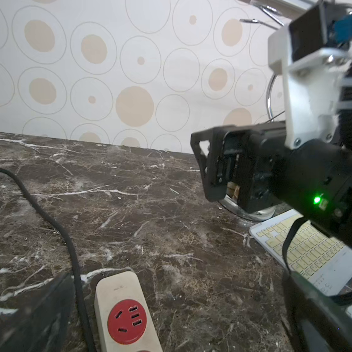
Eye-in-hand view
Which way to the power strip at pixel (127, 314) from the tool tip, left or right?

left

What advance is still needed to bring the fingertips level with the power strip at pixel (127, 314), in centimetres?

5.8

